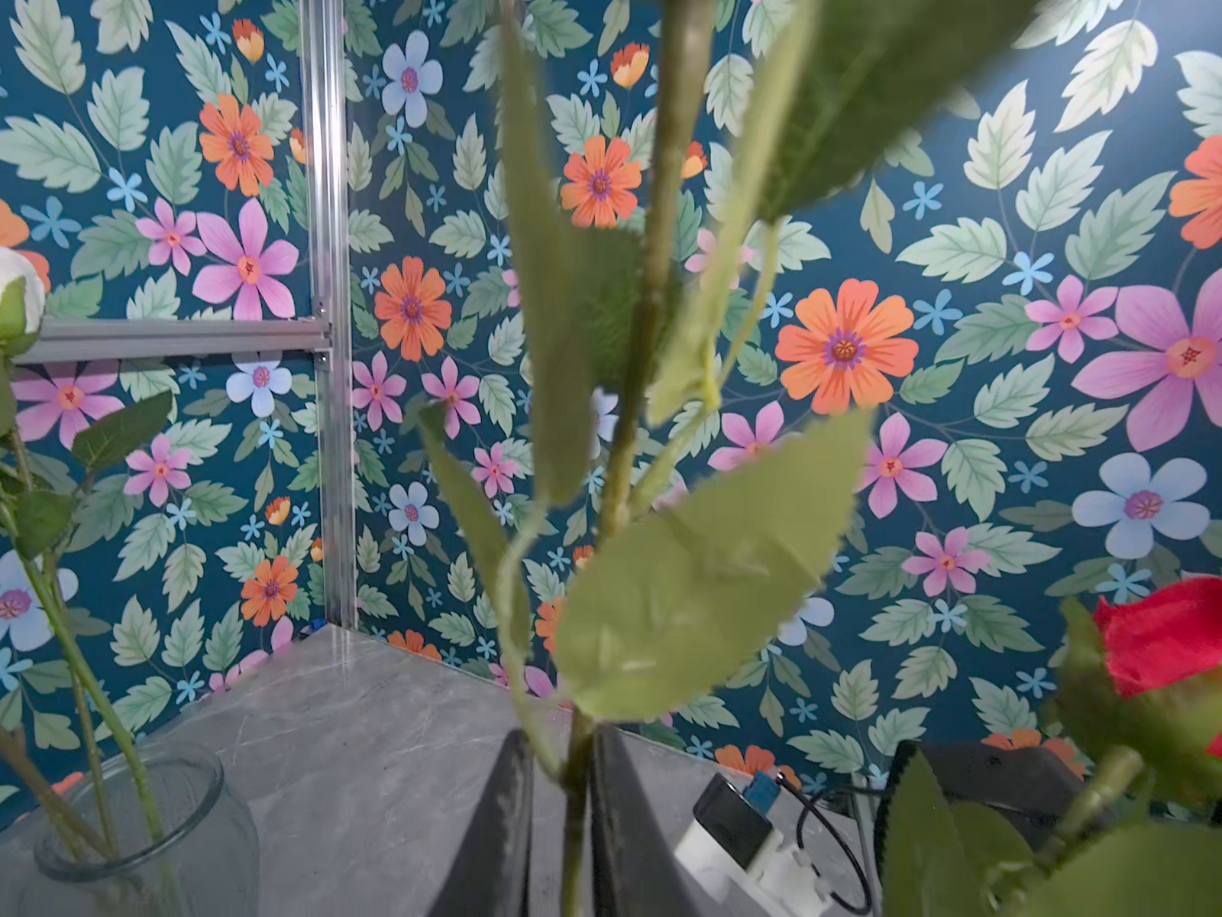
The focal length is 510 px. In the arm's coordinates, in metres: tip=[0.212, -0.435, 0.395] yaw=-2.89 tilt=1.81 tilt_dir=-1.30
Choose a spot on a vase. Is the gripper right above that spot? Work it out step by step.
Vase: at (190, 873)
Where the gripper would land: (561, 760)
Gap right in the picture ~ -0.174 m
Gap up in the picture ~ 0.137 m, ignoring height (the point only appears below the landing spot because of the viewpoint)
Picture right, in the arm's axes = (cos(yaw), sin(yaw)) = (cos(-2.89), sin(-2.89)) = (-0.969, -0.249)
Picture up, in the arm's axes = (-sin(yaw), cos(yaw)) = (0.249, -0.969)
Move = gap right * picture right + gap up * picture up = -0.174 * (-0.969, -0.249) + 0.137 * (0.249, -0.969) = (0.203, -0.089) m
New position = tip + move = (0.212, -0.435) + (0.203, -0.089) = (0.415, -0.524) m
Length of the move = sqrt(0.203**2 + (-0.089)**2) = 0.222 m
Lined up (within 0.02 m)? 0.222 >= 0.02, so no
